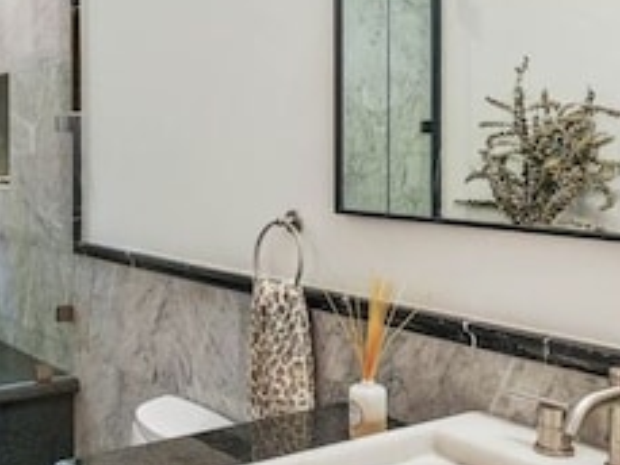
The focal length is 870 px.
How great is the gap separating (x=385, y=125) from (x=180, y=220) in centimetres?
80

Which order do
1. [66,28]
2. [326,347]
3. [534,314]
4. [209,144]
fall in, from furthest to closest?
1. [66,28]
2. [209,144]
3. [326,347]
4. [534,314]

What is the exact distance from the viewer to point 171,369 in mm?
2369

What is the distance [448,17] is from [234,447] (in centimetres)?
87

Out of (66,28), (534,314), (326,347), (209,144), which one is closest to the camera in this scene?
(534,314)

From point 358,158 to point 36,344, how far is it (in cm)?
156

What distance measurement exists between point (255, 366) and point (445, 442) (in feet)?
1.75

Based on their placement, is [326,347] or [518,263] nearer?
[518,263]

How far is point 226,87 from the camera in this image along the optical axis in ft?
7.18

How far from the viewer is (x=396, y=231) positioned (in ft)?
5.83

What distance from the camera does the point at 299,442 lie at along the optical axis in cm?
156

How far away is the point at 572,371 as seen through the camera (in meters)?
1.48

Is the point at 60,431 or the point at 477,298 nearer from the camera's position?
the point at 477,298

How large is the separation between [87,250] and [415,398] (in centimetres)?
137

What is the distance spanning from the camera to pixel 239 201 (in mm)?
2176

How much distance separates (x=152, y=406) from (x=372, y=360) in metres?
0.74

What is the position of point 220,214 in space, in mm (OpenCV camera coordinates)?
(-235, -48, 2236)

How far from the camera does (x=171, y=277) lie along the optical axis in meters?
2.36

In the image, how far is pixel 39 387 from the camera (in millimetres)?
2762

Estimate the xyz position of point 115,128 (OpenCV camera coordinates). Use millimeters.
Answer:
(-607, -324, 2635)

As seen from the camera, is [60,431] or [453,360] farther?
[60,431]

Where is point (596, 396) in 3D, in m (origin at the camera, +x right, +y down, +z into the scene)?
(0.38, 0.22, 1.29)

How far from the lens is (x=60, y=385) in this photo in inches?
110
